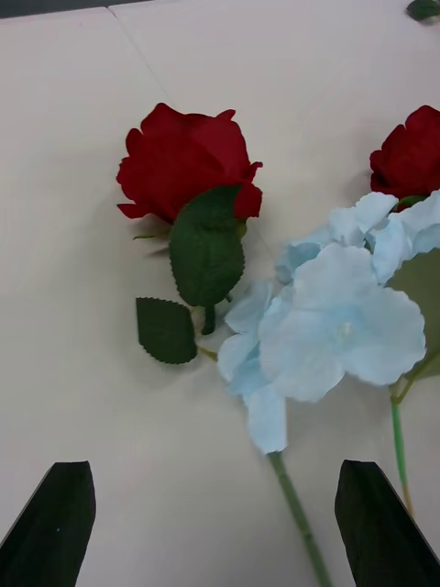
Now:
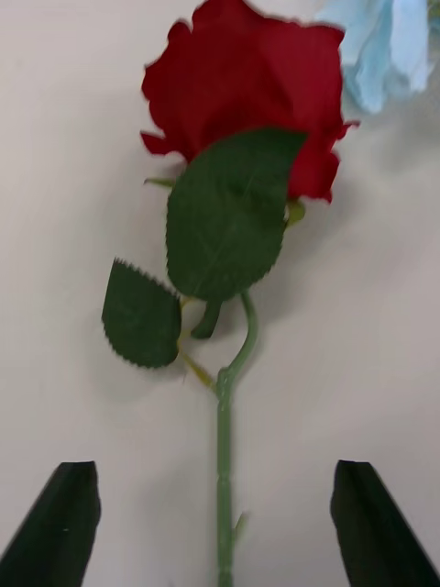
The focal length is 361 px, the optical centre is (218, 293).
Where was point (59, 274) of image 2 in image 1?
out of view
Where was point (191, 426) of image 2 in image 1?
out of view
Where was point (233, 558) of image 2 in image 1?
out of view
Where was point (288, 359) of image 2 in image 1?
out of view
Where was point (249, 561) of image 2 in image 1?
out of view
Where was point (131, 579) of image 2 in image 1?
out of view
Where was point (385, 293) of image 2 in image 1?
out of view
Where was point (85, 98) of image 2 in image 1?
out of view
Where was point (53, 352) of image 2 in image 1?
out of view
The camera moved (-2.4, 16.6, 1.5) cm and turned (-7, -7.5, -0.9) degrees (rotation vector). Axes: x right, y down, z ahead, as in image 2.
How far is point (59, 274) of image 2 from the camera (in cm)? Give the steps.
Same point in image 1: out of view, so can't triangulate
Depth by eye ≈ 16.0 cm
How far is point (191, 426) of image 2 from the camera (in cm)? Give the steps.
Same point in image 1: out of view, so can't triangulate
Depth by eye ≈ 15.4 cm
